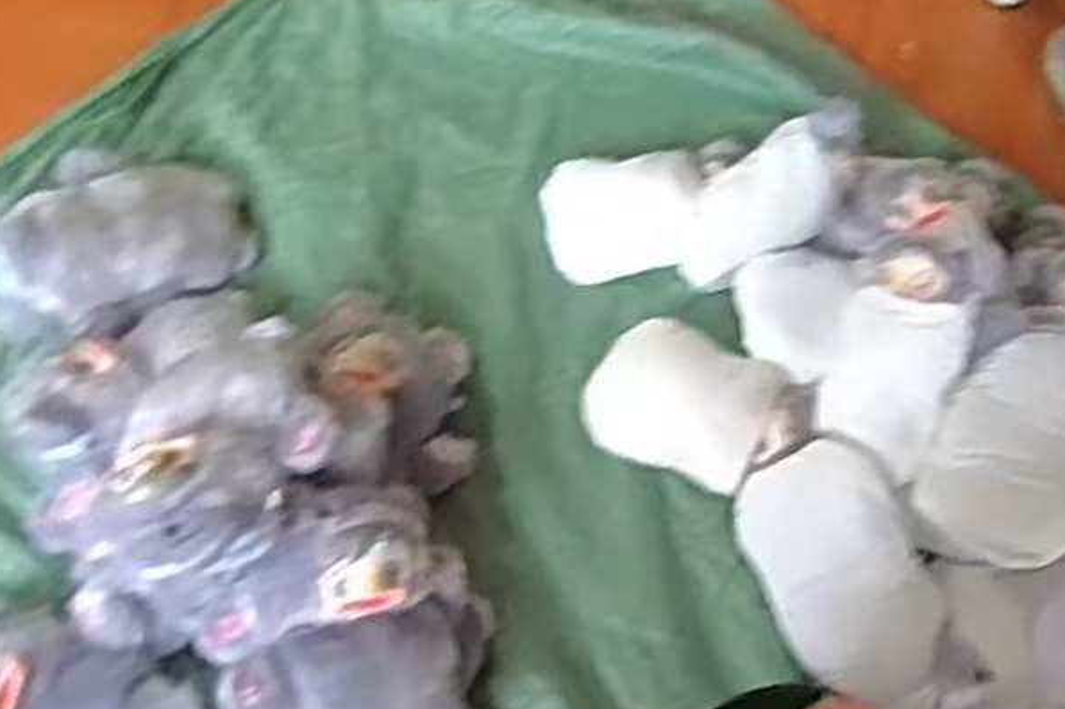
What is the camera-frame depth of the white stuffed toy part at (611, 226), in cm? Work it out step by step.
Edges: (538, 191), (700, 190)
True size parallel to the image plane ≈ 13.7 cm
Size in the image = √((700 - 538)² + (191 - 190)²) = 162 px
Focal length ≈ 1240 px
Depth = focal length · true size / size in the image = 1240 · 13.7 / 162 = 104.9 cm
